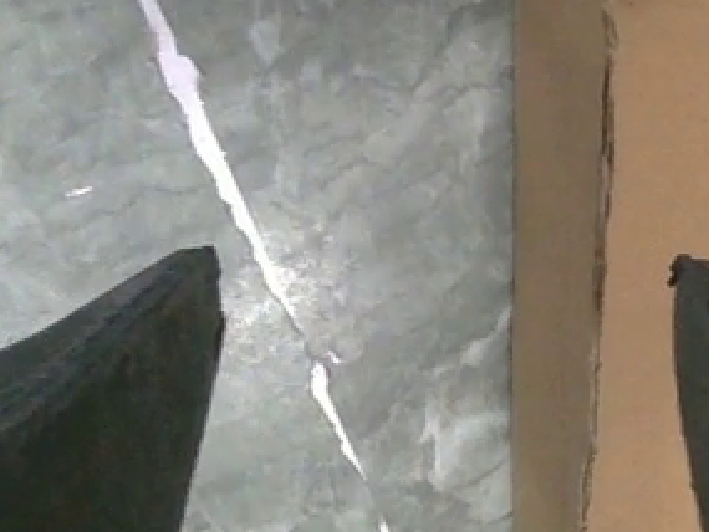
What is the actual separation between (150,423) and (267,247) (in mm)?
89

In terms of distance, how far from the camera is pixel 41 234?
203 millimetres

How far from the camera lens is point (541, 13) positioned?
0.171 metres

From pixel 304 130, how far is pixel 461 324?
5.3 cm

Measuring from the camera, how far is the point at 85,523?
0.347 feet

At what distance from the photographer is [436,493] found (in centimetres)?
23.8

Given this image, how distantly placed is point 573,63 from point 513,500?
0.391 feet

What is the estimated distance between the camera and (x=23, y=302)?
20.9 centimetres

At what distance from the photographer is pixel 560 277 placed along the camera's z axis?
173 millimetres

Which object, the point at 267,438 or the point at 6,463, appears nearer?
the point at 6,463

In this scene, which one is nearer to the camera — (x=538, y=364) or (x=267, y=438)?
(x=538, y=364)

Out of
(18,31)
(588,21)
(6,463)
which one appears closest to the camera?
(6,463)

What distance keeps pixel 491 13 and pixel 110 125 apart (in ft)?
0.235

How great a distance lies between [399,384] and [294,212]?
4.4 cm

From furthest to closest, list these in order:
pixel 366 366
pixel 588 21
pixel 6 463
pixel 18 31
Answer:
pixel 366 366 → pixel 18 31 → pixel 588 21 → pixel 6 463

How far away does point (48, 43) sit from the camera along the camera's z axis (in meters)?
0.189

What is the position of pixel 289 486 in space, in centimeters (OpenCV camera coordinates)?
(-1.2, 4.5, 23.2)

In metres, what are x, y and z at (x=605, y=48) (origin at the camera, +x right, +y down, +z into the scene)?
(0.033, -0.029, 0.137)

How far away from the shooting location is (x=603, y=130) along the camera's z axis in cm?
14.2

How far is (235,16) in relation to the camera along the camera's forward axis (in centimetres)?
19.1

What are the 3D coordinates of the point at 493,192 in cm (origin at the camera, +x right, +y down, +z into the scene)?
(2.8, -1.4, 21.0)

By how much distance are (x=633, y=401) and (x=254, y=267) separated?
87mm

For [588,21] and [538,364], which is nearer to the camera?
[588,21]
